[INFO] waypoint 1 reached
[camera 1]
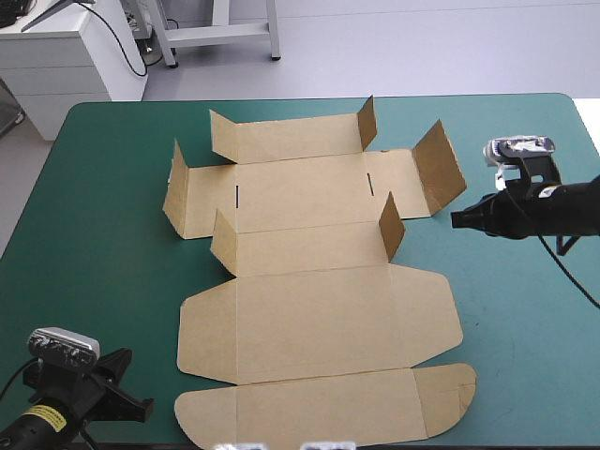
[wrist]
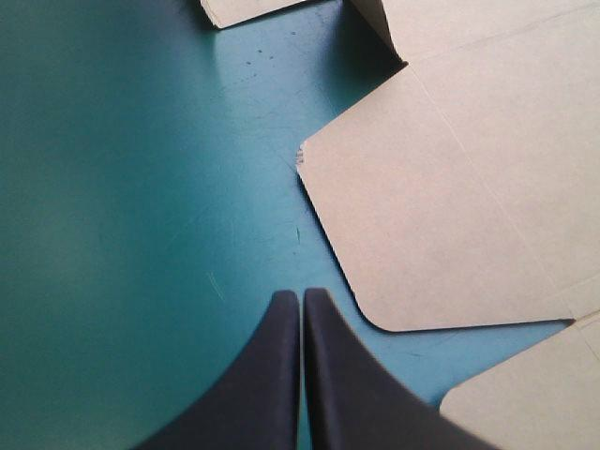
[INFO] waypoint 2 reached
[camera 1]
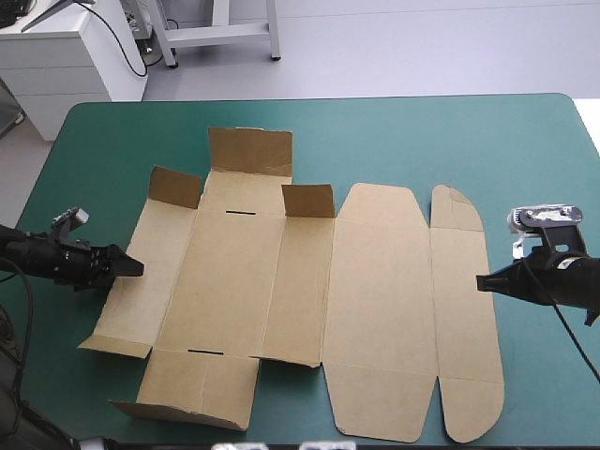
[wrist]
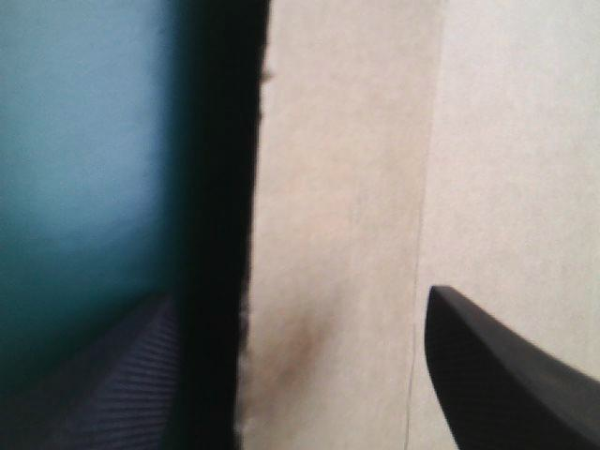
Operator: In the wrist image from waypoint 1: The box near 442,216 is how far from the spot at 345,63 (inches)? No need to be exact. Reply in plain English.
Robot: 5 inches or so.
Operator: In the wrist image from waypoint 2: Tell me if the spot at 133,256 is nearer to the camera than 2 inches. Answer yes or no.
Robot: no
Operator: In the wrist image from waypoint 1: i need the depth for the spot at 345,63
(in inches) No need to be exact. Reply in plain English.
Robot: Estimated at 13 inches.
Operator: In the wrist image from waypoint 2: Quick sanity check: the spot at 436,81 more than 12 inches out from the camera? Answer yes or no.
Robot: no
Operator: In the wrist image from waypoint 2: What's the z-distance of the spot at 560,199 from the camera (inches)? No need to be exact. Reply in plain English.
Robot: It's 9 inches away.
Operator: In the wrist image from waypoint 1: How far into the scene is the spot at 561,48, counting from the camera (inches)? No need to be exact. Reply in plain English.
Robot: 13 inches or so.
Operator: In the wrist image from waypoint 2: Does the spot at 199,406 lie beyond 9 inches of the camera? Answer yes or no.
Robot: no
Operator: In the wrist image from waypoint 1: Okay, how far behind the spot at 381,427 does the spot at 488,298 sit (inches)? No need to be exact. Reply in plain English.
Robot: That's about 7 inches.
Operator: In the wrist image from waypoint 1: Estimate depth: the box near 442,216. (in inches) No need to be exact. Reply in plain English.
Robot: 10 inches.
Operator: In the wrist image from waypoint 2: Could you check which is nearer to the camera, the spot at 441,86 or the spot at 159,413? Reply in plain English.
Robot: The spot at 159,413, it seems.
